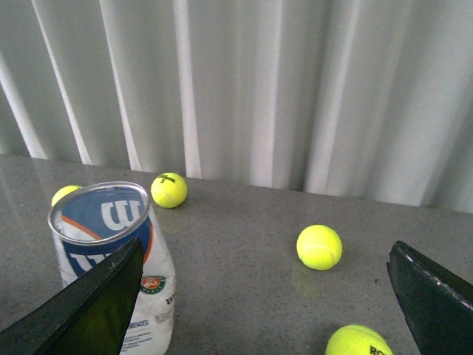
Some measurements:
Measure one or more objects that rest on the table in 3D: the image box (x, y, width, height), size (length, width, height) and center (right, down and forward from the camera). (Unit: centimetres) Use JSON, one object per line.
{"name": "yellow tennis ball", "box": [296, 225, 46, 46], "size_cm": [6.4, 4.1, 6.3], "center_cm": [12.3, 11.5, 44.6]}

